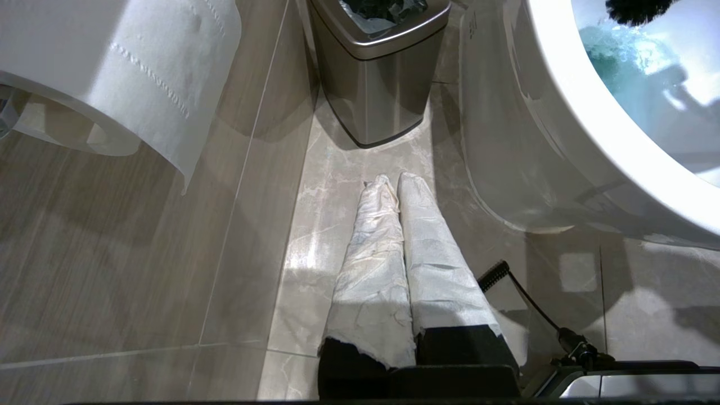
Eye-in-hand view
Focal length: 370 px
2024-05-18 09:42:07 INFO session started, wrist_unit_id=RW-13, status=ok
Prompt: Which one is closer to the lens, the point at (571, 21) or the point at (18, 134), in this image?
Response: The point at (18, 134)

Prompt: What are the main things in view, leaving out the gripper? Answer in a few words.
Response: Toilet, toilet paper, trash bin, dark brush head

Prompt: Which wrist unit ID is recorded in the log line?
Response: RW-13

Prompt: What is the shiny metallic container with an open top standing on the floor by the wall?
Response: It is a trash bin.

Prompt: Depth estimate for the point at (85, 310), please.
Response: 9.8 inches

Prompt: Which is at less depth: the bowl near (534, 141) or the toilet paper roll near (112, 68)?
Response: The toilet paper roll

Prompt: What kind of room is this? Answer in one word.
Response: Bathroom

